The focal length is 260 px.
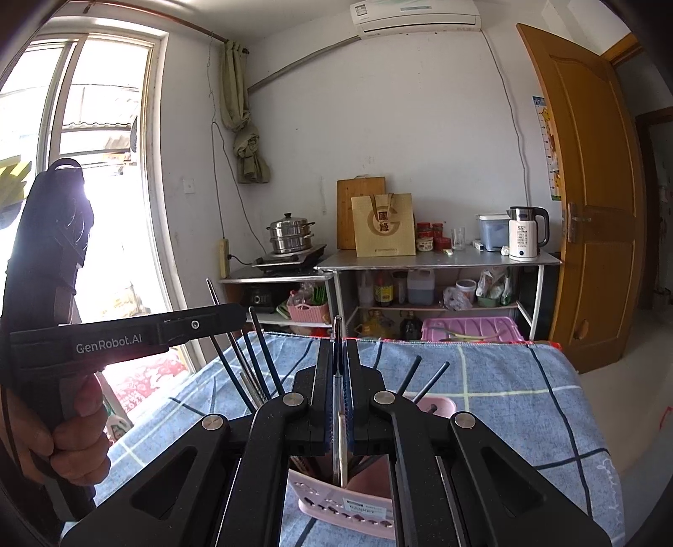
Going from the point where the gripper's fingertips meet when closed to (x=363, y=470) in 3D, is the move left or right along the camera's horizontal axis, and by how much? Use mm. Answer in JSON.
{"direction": "right", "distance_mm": 24}

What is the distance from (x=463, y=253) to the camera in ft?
3.958

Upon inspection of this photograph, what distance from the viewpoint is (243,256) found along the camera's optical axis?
1.651 meters

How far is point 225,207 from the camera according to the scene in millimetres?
1484

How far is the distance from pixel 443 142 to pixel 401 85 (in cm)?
45.2

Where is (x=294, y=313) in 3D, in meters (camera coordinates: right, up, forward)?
(-0.218, -0.165, 1.376)

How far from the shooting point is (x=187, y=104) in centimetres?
107.8

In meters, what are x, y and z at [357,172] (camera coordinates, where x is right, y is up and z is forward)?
(0.142, 0.681, 1.498)

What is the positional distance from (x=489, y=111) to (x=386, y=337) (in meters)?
1.559

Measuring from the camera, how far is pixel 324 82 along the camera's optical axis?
1.360 m

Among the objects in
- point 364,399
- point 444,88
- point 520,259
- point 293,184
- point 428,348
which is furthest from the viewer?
point 293,184

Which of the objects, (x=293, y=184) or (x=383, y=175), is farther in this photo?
(x=293, y=184)

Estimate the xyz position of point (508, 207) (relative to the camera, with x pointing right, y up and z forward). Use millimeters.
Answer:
(1024, 441, 1233)

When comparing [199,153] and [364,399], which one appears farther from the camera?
[199,153]

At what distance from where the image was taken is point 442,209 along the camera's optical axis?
1.385 m

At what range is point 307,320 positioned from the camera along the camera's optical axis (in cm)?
135.4

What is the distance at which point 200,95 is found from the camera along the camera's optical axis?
3.715 ft

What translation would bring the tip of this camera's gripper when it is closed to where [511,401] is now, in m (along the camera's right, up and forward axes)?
(0.278, -0.151, 0.178)

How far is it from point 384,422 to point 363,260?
1.245 m

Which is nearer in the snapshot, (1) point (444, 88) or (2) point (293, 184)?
(1) point (444, 88)

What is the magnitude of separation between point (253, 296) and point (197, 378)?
3.657ft

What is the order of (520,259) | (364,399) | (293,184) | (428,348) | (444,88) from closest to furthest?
(364,399) → (428,348) → (520,259) → (444,88) → (293,184)

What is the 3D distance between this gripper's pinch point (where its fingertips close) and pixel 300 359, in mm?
430

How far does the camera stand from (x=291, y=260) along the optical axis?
4.353ft

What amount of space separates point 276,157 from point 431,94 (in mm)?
1114

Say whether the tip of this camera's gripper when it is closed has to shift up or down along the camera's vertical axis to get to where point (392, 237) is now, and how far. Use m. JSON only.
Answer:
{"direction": "up", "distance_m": 0.265}

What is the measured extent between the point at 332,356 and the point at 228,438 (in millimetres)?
56
